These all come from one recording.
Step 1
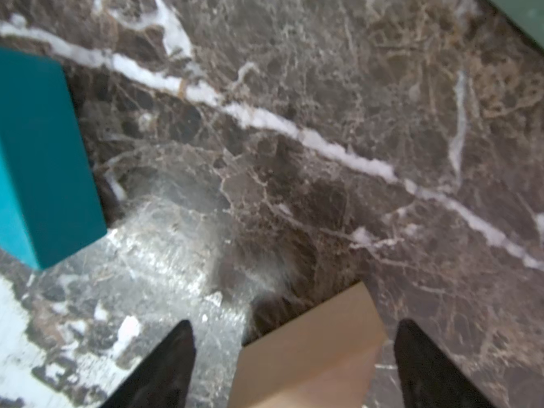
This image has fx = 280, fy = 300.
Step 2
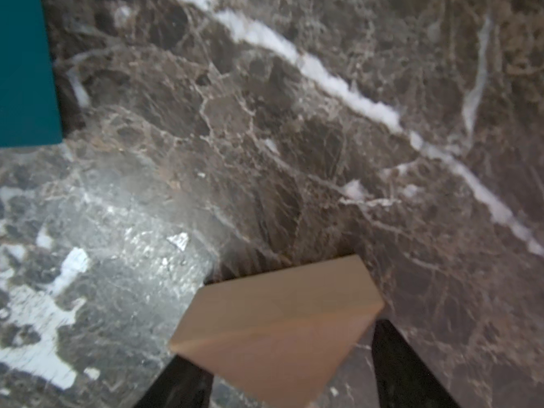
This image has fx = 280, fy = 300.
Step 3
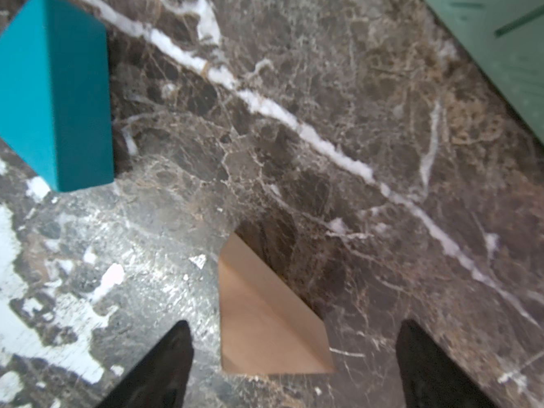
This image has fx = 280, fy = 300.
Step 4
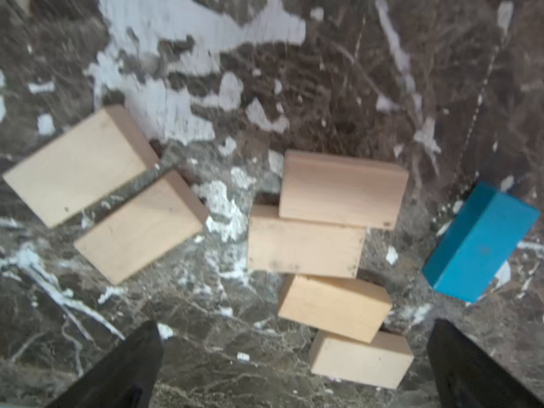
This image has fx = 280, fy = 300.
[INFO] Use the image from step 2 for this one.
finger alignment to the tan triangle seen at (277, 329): 0.5 cm to the left and 2.1 cm up.
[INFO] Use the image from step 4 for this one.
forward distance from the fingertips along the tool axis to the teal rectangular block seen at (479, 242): 5.4 cm.
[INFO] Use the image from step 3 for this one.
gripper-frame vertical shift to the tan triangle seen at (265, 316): 0.5 cm up.
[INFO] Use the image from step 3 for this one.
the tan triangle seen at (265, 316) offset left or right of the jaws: 1.1 cm to the left.
